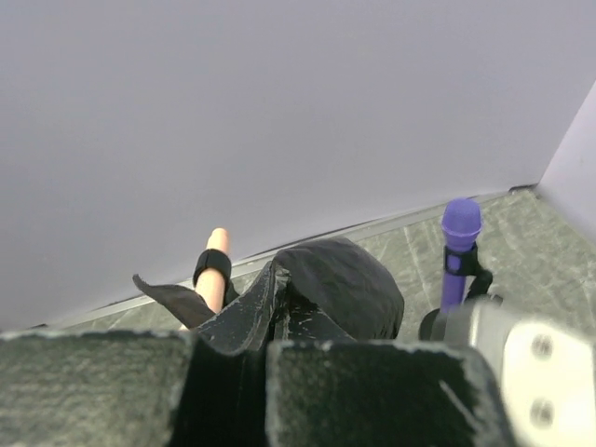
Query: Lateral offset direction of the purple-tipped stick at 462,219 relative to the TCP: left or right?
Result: Right
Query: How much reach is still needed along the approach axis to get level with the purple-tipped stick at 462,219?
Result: 21.5 cm
